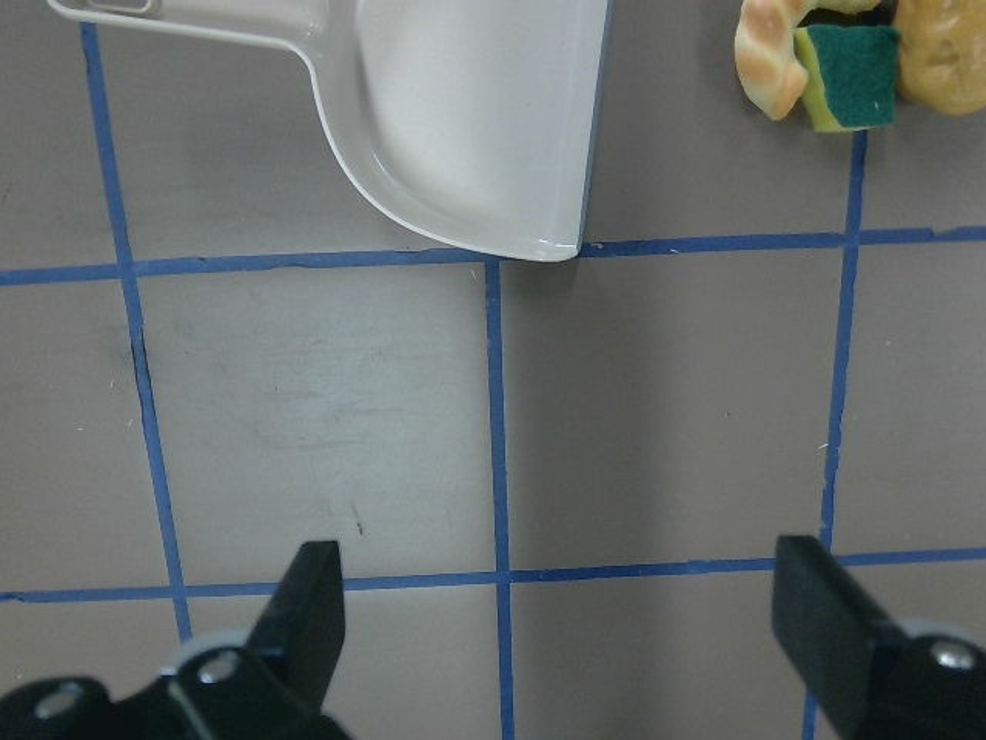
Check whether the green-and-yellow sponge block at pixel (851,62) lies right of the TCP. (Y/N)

Y

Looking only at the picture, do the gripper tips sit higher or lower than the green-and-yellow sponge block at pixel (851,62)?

In the picture, the gripper tips appear lower than the green-and-yellow sponge block at pixel (851,62).

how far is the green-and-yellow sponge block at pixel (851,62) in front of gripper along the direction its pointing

The green-and-yellow sponge block at pixel (851,62) is 309mm ahead.

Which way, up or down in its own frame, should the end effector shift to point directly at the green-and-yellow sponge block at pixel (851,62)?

For pointing at the green-and-yellow sponge block at pixel (851,62), the required vertical shift in gripper coordinates is up.

